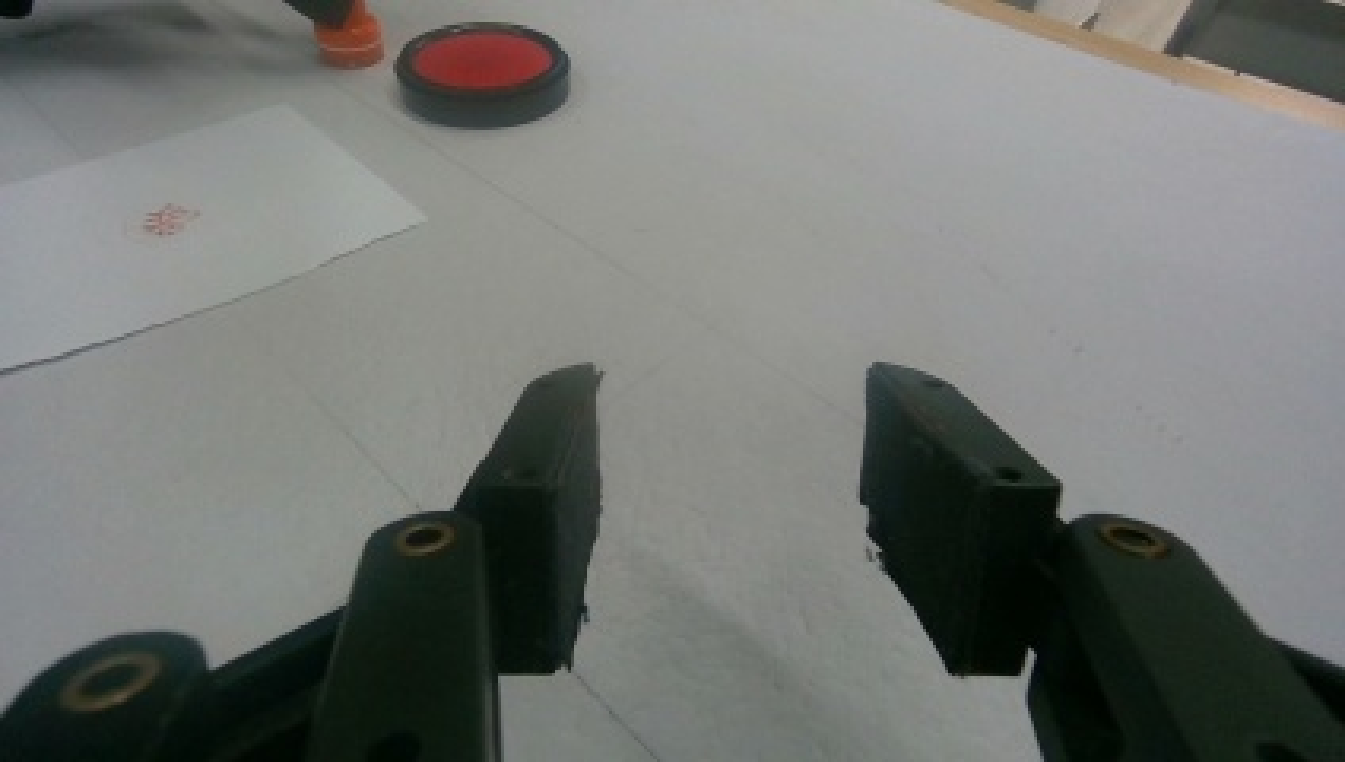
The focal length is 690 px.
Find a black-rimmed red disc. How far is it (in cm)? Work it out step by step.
Location: (483, 71)
Opposite edges: (398, 74), (566, 74)
Size in pixels = 566 - 398 = 168 px
Real size ~ 6.4 cm
Distance from the camera = focal length * real size / size in pixels = 690 * 6.4 / 168 = 26.3 cm
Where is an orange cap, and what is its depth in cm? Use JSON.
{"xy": [353, 39], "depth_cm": 28.6}
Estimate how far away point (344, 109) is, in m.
0.267
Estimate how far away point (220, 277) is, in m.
0.199
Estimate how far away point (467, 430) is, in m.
0.168
